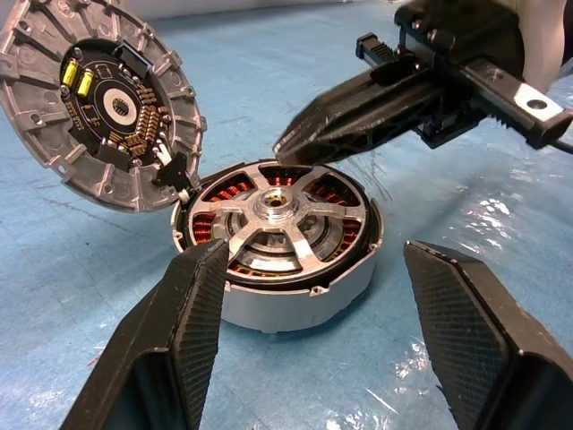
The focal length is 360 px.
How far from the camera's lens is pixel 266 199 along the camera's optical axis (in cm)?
16.1

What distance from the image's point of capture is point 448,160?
27.6 cm

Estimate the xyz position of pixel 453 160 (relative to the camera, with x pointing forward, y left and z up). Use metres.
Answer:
(0.276, -0.133, 0.046)

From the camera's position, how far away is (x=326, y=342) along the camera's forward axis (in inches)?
5.90

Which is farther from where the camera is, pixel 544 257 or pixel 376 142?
pixel 544 257

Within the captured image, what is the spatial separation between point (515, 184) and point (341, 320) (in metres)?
0.186

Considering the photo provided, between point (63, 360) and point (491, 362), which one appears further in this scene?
point (63, 360)

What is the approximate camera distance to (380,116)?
5.57 inches

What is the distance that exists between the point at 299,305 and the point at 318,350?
3.0cm

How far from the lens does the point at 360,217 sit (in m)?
0.156

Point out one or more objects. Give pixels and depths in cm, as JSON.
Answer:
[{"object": "motor housing", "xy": [295, 299], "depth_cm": 12.7}]

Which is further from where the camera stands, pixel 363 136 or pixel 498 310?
pixel 363 136

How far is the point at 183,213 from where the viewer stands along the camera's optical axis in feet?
0.536

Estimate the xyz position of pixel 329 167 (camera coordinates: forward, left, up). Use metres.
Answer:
(0.184, -0.023, 0.026)

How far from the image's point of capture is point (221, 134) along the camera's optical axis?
0.958ft

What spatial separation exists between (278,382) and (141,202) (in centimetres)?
9.0

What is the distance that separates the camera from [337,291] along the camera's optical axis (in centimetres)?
13.6

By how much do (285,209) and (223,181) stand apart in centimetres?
4.2
